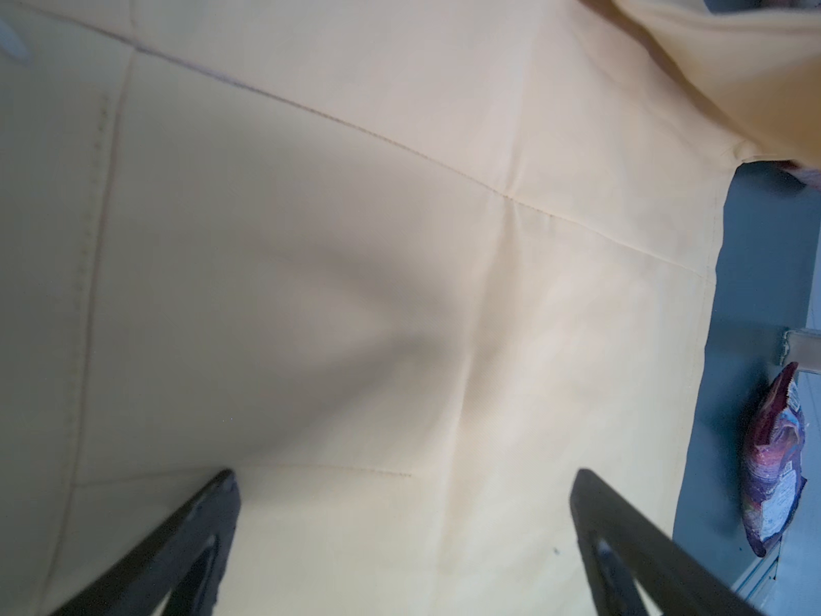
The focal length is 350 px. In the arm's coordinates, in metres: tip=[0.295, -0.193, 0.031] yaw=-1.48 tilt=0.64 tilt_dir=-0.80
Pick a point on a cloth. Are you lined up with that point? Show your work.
Cloth: at (327, 249)
Spot straight below the gripper: (361, 454)
Gap right in the image ≈ -0.011 m
Gap up in the image ≈ 0.064 m
Image right, in the arm's axes = (cos(yaw), sin(yaw)) = (cos(-1.48), sin(-1.48)) = (0.091, -0.996)
Image up, in the arm's axes = (-sin(yaw), cos(yaw)) = (0.996, 0.091)
Move = gap right × image right + gap up × image up = -0.011 × (0.091, -0.996) + 0.064 × (0.996, 0.091) = (0.063, 0.017) m
Target = tip + move = (0.295, -0.193) + (0.063, 0.017) = (0.358, -0.176) m
Distance to move = √(0.063² + 0.017²) = 0.065 m
Lined up (within 0.02 m)? 0.065 ≥ 0.02, so no
